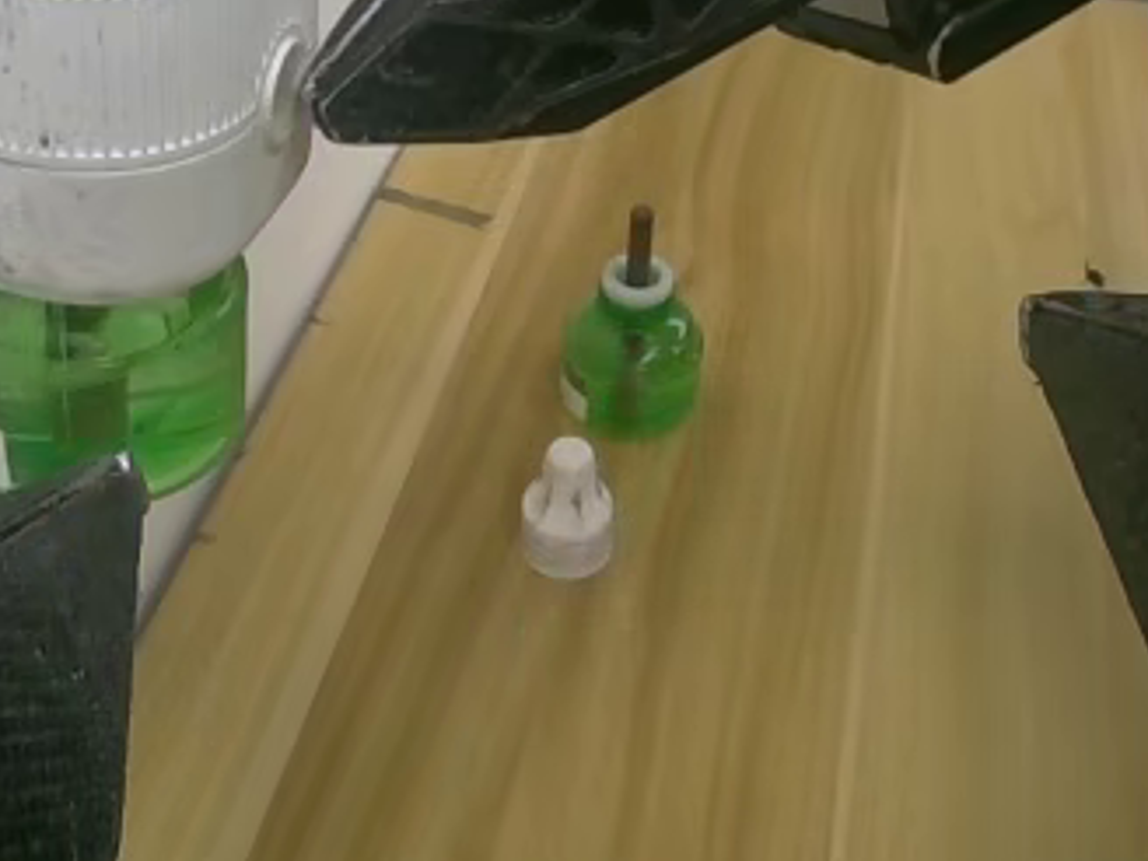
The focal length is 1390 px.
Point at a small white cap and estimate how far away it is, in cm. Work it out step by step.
Pixel: (568, 512)
Edge pixels: (568, 435), (568, 579)
Apparent span = 579 − 435 = 144 px
True span ≈ 4.0 cm
Distance = focal length × true span ÷ apparent span = 1390 × 4.0 ÷ 144 = 38.6 cm
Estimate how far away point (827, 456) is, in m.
0.42
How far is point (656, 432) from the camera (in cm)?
42.7
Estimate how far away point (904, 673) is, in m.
0.37
